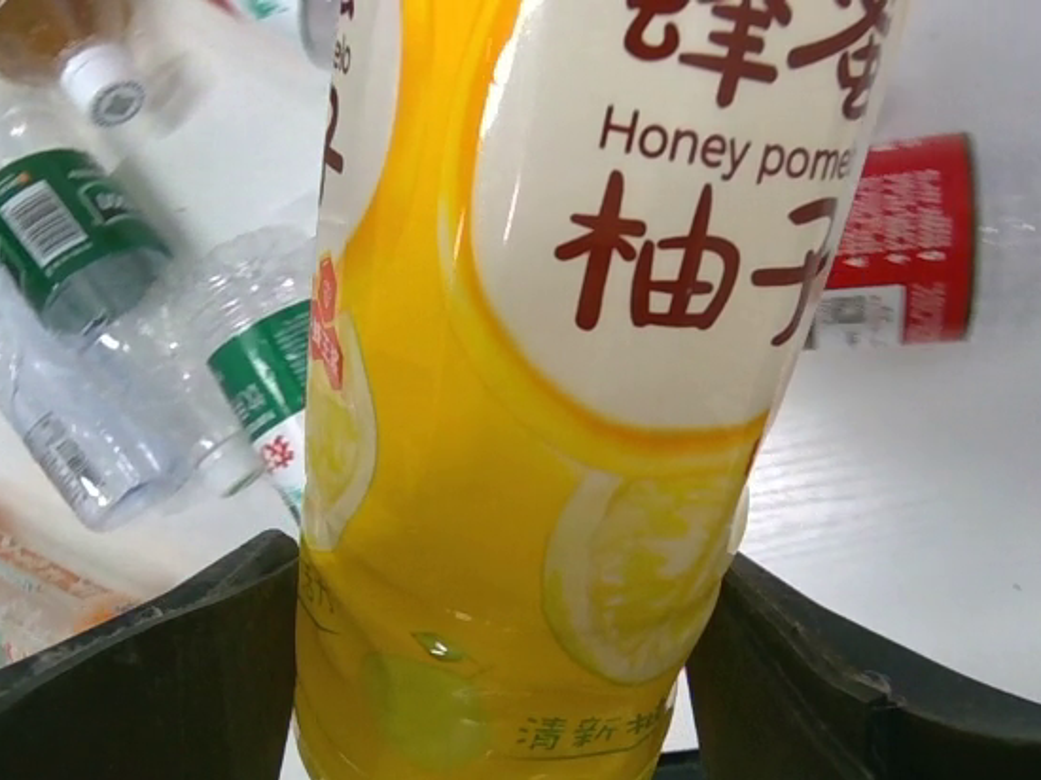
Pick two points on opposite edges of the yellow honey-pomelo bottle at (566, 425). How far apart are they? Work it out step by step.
Real span ≈ 5.1 cm
Edge pixels: (308, 401), (760, 444)
Span in the image = √((760 - 308)² + (444 - 401)²) = 454 px
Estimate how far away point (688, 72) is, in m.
0.068
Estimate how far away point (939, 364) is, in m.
0.286
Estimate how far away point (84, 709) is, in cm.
7.1
